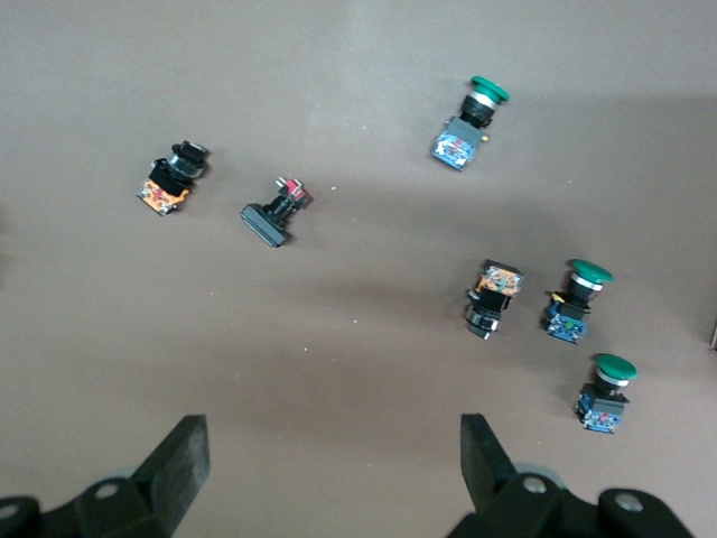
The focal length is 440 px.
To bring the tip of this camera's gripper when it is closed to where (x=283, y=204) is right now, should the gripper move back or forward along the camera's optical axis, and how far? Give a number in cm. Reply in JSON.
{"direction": "forward", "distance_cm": 26.5}

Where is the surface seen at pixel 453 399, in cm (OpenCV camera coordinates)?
(10.4, 14.7, 49.2)

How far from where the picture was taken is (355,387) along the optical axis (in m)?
0.500

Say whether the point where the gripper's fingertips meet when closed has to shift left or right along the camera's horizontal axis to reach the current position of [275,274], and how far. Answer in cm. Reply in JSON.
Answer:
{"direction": "left", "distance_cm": 8.3}

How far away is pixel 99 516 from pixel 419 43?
1.348 feet

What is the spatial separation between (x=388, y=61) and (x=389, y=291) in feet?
0.741

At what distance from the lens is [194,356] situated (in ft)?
1.672

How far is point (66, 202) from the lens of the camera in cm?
46.9

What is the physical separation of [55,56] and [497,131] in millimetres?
441

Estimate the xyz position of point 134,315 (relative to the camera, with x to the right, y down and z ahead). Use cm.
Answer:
(-26.4, 5.2, 50.2)

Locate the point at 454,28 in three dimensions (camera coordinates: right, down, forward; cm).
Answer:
(8.3, -21.8, 38.7)

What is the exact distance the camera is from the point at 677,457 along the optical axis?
1.593 feet

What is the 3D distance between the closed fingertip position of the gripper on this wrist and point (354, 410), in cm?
36.1

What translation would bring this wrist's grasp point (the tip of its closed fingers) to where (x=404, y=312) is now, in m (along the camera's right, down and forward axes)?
(0.058, -0.015, 0.304)

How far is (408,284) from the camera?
459 mm

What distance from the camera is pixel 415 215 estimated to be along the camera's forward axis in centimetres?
43.7

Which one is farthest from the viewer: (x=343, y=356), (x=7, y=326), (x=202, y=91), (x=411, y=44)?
(x=7, y=326)

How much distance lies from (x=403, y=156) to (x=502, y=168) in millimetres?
96

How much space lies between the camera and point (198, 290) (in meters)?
0.485

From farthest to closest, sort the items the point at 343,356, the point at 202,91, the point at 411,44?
the point at 343,356, the point at 202,91, the point at 411,44

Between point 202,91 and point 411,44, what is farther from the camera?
point 202,91

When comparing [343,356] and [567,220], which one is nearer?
[567,220]

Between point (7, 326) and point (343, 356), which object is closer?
point (343, 356)

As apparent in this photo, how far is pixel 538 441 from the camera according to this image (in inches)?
19.54

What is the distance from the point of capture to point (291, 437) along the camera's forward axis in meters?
0.529

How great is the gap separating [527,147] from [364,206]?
6.50 inches

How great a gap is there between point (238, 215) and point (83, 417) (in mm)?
349
